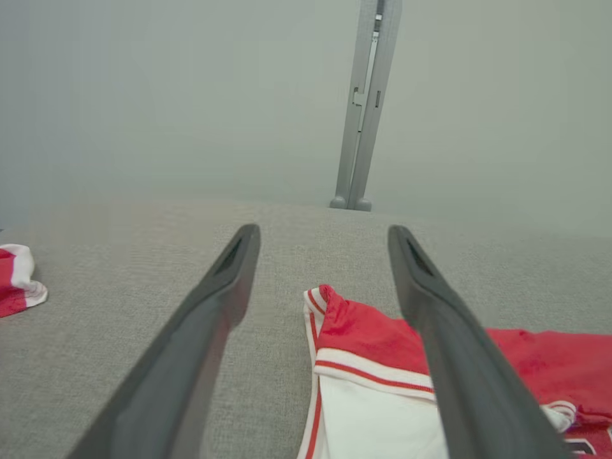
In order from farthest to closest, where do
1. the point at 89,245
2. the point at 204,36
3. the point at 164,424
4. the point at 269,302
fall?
the point at 204,36, the point at 89,245, the point at 269,302, the point at 164,424

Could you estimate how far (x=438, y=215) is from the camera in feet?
2.67

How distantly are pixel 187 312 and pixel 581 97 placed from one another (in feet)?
3.03

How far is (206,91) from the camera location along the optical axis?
0.66m

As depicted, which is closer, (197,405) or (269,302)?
(197,405)

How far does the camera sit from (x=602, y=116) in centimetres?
67.1

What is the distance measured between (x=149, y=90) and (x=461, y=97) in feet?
2.22

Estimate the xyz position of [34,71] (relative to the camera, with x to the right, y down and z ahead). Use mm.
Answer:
(-578, -336, 641)

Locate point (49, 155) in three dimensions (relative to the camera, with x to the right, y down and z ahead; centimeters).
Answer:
(-61.4, -17.8, 73.7)

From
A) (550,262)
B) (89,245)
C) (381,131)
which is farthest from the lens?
(381,131)

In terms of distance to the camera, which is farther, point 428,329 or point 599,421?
point 599,421

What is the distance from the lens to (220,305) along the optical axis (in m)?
0.08

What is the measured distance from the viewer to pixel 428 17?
1.914 ft

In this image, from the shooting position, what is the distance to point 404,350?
0.744 ft

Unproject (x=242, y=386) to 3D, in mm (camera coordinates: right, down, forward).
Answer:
(-44, 109, 220)

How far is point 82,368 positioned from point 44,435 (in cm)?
4.5

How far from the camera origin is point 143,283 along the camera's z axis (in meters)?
0.30

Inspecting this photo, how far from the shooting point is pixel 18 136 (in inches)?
28.08

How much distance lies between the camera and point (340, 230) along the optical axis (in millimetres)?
405

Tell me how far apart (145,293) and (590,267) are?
51.5cm

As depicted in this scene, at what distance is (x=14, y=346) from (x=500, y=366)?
0.32 metres

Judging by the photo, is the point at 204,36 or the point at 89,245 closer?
the point at 89,245

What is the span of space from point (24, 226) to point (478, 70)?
2.692 ft
